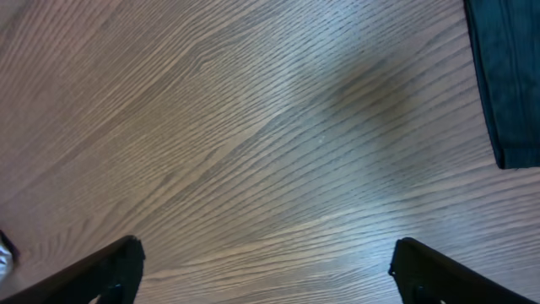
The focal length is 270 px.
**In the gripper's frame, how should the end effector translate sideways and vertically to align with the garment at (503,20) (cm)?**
It's 16.9 cm right and 7.5 cm up in the gripper's frame.

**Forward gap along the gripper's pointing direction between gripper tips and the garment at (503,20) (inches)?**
That'd be 5.8 in.

